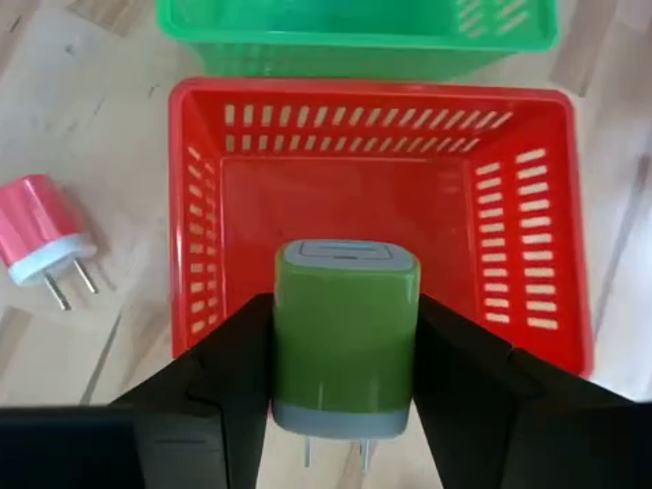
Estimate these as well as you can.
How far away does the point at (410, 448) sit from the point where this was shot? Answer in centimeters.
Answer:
~21.2 cm
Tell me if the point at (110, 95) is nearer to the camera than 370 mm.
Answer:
yes
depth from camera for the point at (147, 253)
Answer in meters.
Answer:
~0.193 m
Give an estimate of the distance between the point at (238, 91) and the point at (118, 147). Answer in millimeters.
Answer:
~74 mm
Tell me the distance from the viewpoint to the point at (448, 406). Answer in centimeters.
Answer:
~7.9 cm
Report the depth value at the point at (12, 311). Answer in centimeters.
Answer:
~18.1 cm
